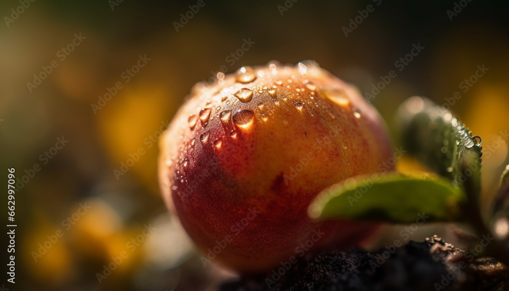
Pixel (287, 215) appears at a camera distance of 151 mm.
The z-distance from the camera to the green leaf at (390, 199) is 136 mm.
The distance between the lens and pixel (305, 130) is 150 mm.
